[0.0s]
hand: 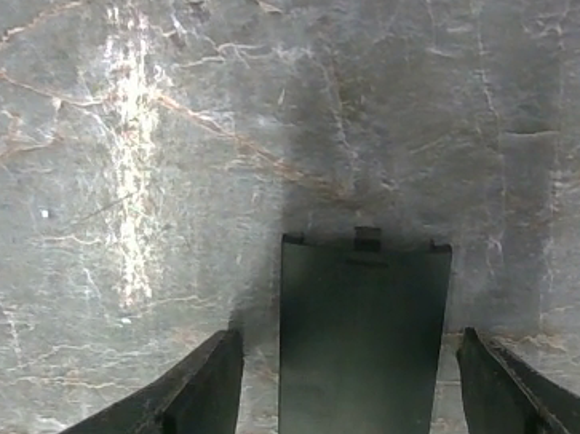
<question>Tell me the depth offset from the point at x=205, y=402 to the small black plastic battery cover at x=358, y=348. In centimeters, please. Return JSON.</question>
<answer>{"answer_cm": 3.1}</answer>
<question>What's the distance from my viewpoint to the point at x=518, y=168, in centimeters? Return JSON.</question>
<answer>{"answer_cm": 13.3}</answer>
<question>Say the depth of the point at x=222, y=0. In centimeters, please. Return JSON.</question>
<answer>{"answer_cm": 13.0}</answer>
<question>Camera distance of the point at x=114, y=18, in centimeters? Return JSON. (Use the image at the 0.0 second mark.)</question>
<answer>{"answer_cm": 13.4}</answer>
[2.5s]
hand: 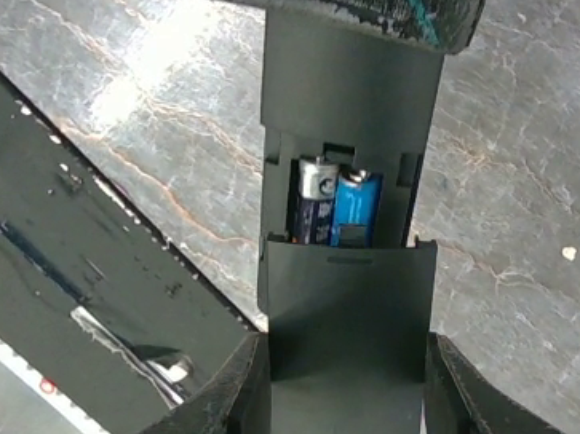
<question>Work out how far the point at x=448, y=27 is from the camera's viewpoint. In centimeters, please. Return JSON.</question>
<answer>{"answer_cm": 11.6}</answer>
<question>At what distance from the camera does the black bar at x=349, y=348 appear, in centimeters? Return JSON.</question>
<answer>{"answer_cm": 13.9}</answer>
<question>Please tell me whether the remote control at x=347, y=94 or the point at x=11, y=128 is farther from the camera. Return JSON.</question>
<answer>{"answer": "point at x=11, y=128"}</answer>
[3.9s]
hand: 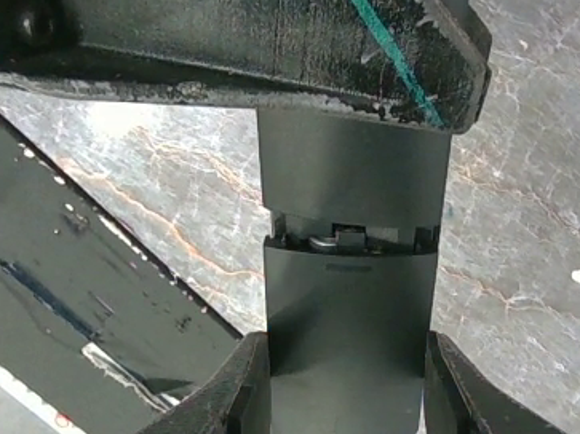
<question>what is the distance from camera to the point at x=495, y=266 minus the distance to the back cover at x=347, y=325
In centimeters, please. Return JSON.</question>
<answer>{"answer_cm": 16.0}</answer>
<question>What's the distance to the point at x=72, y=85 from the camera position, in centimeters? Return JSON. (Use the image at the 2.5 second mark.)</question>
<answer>{"answer_cm": 31.6}</answer>
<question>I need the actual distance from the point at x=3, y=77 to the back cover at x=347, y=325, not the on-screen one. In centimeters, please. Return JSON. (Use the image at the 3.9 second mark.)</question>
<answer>{"answer_cm": 7.8}</answer>
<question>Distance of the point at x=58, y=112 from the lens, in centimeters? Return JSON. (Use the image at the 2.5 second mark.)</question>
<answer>{"answer_cm": 32.2}</answer>
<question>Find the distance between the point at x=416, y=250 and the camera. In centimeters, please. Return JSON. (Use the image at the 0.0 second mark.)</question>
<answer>{"answer_cm": 14.1}</answer>
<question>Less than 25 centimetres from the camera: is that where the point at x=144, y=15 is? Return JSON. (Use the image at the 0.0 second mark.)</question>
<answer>{"answer": true}</answer>
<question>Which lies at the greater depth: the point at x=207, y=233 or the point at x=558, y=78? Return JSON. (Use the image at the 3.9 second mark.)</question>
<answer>{"answer": "point at x=207, y=233"}</answer>
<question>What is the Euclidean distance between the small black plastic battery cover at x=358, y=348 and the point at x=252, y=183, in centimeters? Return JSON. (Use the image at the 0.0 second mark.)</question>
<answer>{"answer_cm": 4.5}</answer>
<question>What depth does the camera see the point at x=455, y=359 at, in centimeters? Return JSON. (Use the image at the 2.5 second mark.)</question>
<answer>{"answer_cm": 11.8}</answer>
